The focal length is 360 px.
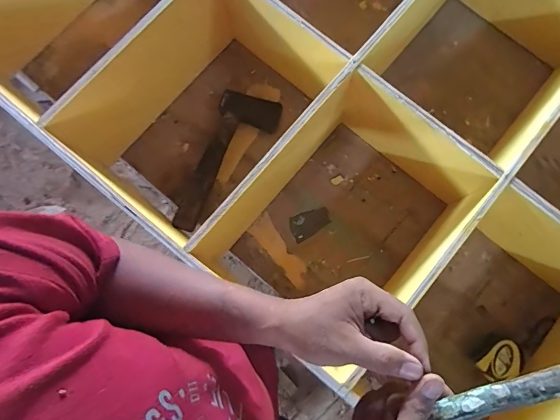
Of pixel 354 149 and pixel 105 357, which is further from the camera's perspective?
pixel 354 149

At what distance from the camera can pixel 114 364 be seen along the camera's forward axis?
245mm

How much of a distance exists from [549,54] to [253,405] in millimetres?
876

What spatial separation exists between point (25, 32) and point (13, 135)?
1.31 metres

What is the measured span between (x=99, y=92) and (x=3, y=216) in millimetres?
402

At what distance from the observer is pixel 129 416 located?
232 mm

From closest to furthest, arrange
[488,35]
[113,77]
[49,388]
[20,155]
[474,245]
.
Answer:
[49,388]
[113,77]
[474,245]
[488,35]
[20,155]

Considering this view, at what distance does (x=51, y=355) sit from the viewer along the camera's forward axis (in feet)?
0.71

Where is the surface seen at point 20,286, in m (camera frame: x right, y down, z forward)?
(-0.159, 0.048, 0.238)

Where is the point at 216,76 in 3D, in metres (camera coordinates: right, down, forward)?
(-0.135, -0.292, 0.824)

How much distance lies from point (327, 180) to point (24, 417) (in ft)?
2.06

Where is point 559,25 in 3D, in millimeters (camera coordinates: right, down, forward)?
(559, -368, 694)

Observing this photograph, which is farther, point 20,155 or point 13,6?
point 20,155

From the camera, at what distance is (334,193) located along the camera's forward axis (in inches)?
29.35

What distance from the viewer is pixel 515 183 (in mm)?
522

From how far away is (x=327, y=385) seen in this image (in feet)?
1.59

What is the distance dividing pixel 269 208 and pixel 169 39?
34.6cm

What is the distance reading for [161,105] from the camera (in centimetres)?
76.4

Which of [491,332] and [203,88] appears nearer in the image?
[491,332]

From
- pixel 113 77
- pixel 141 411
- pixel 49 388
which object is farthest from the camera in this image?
pixel 113 77

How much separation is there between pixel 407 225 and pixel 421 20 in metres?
0.42

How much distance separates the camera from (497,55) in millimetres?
781

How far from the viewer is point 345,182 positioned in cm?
74.8
